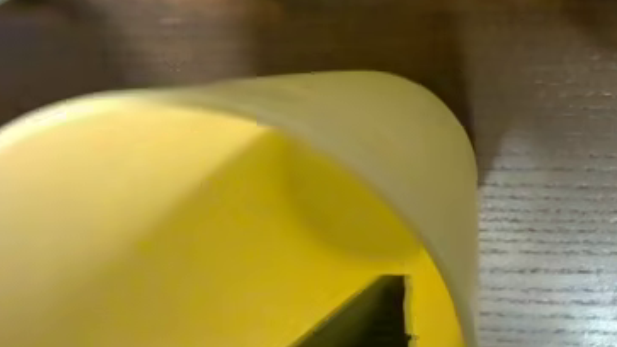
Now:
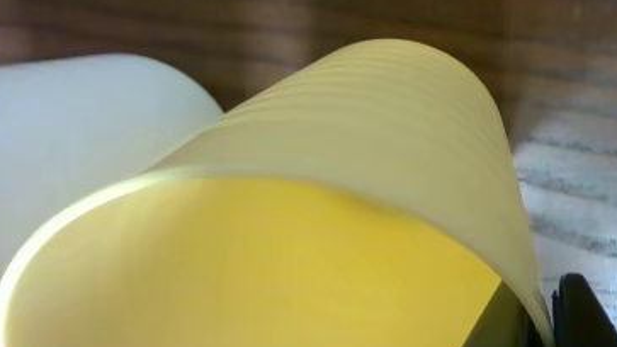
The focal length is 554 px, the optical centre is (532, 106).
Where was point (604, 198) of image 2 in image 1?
out of view
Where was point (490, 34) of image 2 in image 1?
out of view
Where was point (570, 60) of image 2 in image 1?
out of view
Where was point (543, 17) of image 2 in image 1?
out of view
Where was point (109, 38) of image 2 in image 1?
out of view
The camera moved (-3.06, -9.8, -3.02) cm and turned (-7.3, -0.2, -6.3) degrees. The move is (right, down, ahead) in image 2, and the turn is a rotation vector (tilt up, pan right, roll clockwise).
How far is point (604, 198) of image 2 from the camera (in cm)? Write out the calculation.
Match in image 1: out of view, so can't triangulate
Depth ≈ 16.1 cm
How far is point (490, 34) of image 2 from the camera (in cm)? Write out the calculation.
Match in image 1: out of view, so can't triangulate
Depth ≈ 14.8 cm
